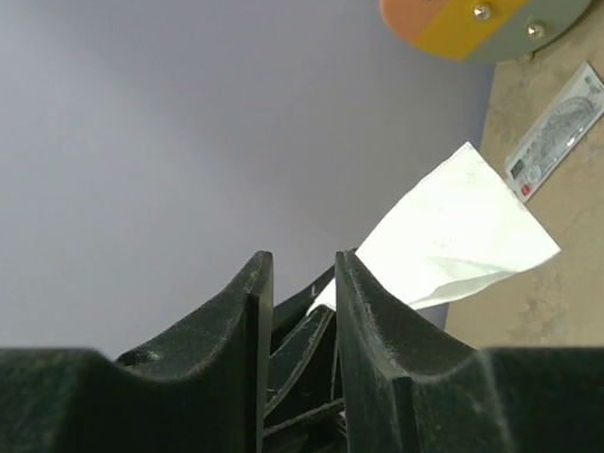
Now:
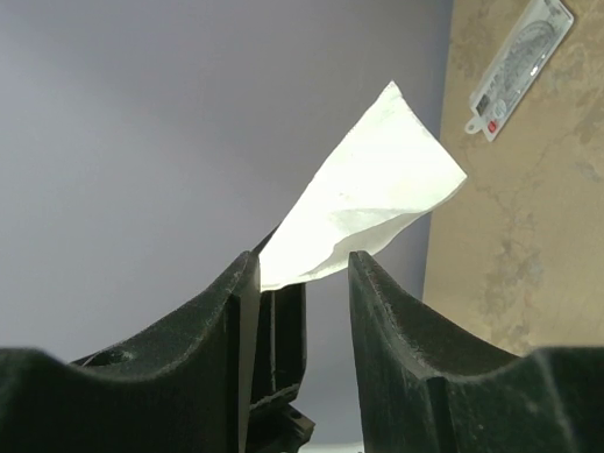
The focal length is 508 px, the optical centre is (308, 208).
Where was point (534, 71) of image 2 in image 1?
[571, 142]
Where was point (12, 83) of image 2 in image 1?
[82, 101]
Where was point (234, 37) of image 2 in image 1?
[289, 82]
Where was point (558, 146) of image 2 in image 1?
[590, 213]
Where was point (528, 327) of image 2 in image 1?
hidden
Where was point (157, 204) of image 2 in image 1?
[199, 228]
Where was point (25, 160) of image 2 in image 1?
[82, 173]
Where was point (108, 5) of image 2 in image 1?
[179, 41]
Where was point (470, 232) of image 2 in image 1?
[496, 288]
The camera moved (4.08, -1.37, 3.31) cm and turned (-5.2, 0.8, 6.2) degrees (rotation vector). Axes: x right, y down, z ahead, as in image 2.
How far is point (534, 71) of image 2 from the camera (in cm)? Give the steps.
In image 1: (571, 142)
Lens distortion: small
Corrected for the turn = (571, 142) rotated by (5.2, -0.8, -6.2) degrees = (556, 67)
Shift in x = 556 - 534 = 22 px
Pixels from centre = 556 - 308 = 248 px
Depth = (focal length × move right - pixels from centre × move ahead) / shift = (508 × 4.08 - 248 × 3.31) / 22 = (2072.64 - 820.88) / 22 = 1251.76 / 22 = 56.9 cm
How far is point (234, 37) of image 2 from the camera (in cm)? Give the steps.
In image 1: (289, 82)
Lens distortion: small
Corrected for the turn = (289, 82) rotated by (5.2, -0.8, -6.2) degrees = (265, 35)
Shift in x = 265 - 234 = 31 px
Pixels from centre = 265 - 308 = -43 px
Depth = (focal length × move right - pixels from centre × move ahead) / shift = (508 × 4.08 - (-43) × 3.31) / 31 = (2072.64 - (-142.33)) / 31 = 2214.97 / 31 = 71.5 cm
